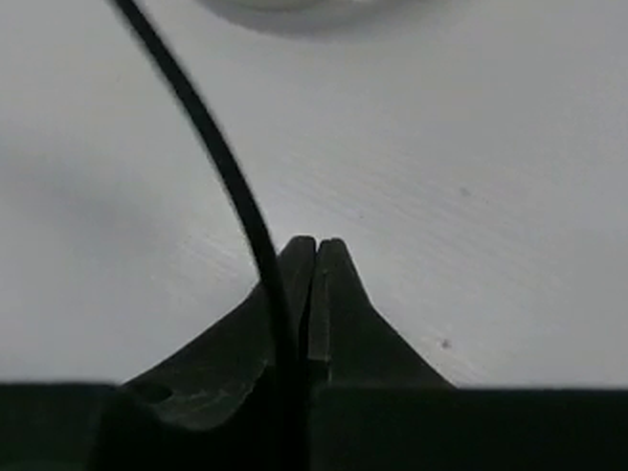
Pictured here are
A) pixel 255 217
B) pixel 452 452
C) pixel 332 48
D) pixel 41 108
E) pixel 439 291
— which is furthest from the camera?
pixel 41 108

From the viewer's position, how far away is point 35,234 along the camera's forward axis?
359mm

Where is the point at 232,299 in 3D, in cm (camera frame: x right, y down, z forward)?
(-3.4, 2.6, 32.0)

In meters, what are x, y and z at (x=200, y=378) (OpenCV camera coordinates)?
(-0.012, 0.015, 0.082)

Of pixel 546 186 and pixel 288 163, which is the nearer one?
pixel 546 186

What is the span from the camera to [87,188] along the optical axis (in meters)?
0.36

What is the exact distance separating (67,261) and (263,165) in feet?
0.33

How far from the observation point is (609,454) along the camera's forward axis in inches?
1.27

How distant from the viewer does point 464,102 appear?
0.32m

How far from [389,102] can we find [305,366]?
25.6 centimetres

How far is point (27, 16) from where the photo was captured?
1.341 ft

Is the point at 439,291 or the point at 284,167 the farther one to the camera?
the point at 284,167

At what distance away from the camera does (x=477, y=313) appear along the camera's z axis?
0.29 meters

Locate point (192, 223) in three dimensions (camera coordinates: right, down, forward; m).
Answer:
(-0.054, -0.006, 0.337)

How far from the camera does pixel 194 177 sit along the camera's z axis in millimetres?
344

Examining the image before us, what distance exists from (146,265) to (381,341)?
0.841ft

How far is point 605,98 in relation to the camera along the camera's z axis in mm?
301

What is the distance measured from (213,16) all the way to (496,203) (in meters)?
0.17

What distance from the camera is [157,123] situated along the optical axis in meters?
0.36

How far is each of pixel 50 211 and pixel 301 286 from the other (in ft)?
0.90

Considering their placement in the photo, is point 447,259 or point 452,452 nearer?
point 452,452

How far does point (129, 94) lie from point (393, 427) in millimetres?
359

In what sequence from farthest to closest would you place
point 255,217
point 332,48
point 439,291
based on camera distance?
point 332,48
point 255,217
point 439,291
